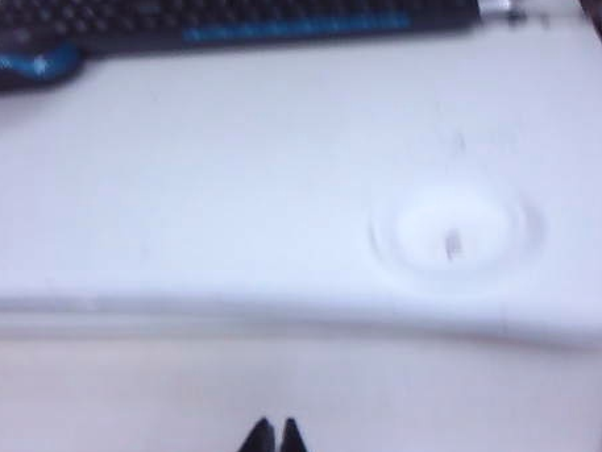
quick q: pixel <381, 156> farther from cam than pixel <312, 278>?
Yes.

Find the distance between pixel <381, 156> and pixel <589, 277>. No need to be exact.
5 inches.

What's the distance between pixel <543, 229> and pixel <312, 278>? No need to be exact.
4 inches.

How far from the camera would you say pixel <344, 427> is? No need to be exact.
11 inches.

